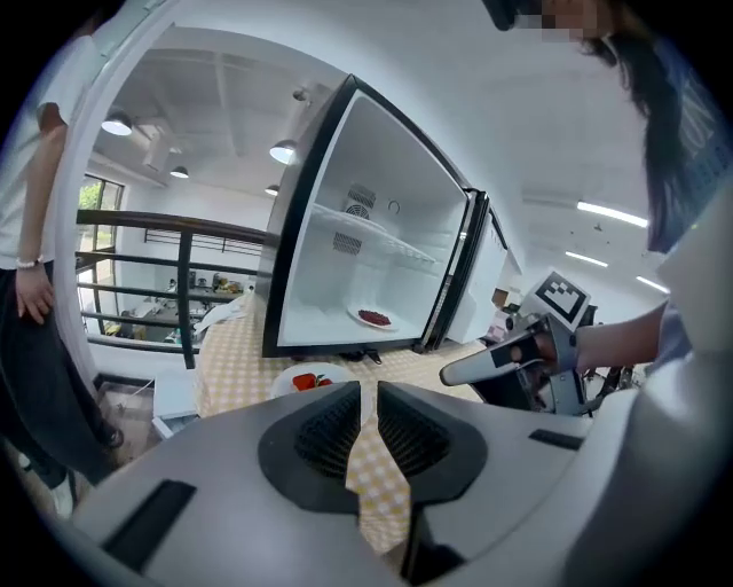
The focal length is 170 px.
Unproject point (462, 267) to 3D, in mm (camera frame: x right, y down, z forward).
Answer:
(244, -75, 419)

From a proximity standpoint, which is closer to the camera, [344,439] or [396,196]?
[344,439]

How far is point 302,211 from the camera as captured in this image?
0.202 meters

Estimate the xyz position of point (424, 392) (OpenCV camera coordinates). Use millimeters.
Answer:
(31, 54, 88)

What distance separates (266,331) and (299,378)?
8.6 centimetres

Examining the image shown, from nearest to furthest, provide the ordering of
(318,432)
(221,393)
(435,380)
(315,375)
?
(318,432)
(221,393)
(315,375)
(435,380)

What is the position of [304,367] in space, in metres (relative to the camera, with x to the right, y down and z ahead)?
(-0.115, 0.126, 0.284)

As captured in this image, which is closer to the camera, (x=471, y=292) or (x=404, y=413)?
(x=404, y=413)

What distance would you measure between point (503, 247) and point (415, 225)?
422mm

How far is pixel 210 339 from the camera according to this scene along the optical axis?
10.54 inches

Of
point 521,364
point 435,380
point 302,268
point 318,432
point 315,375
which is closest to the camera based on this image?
point 318,432

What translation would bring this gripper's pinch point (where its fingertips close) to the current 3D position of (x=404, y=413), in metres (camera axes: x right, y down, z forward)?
(0.011, 0.007, -0.031)

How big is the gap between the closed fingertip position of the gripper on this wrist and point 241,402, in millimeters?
218

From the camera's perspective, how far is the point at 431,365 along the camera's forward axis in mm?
434

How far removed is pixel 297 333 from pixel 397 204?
0.497 meters

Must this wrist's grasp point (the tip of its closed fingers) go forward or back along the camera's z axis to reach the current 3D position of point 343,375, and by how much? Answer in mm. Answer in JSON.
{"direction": "forward", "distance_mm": 188}

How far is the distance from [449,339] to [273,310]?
1.537ft

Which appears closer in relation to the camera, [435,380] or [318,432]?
[318,432]

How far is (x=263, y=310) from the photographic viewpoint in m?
0.237

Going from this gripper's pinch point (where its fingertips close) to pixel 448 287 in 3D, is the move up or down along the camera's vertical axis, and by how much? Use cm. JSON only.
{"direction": "up", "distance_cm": 7.8}

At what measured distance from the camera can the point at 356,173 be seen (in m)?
0.408

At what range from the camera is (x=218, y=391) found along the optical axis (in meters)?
0.182

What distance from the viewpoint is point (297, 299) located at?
43.6cm

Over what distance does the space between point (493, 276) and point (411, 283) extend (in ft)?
1.214

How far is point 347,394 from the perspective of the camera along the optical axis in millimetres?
94

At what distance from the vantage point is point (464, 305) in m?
0.442

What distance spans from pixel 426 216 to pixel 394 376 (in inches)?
18.05
